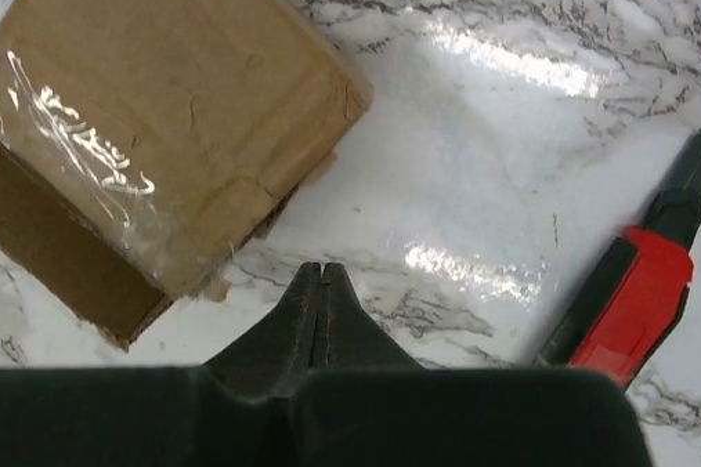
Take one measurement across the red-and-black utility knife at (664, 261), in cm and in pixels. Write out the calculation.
Physical size ≈ 2.8 cm
Edge pixels: (623, 233), (690, 279)
Size in the image = √((690 - 623)² + (279 - 233)²) = 81 px
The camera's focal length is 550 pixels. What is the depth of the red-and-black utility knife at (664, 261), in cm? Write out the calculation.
Distance from the camera = focal length · physical size / size in the image = 550 · 2.8 / 81 = 19.0 cm
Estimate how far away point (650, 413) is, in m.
0.23
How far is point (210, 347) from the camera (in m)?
0.23
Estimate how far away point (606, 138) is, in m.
0.20
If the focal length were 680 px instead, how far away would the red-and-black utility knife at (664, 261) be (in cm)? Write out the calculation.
Distance from the camera = focal length · physical size / size in the image = 680 · 2.8 / 81 = 23.5 cm
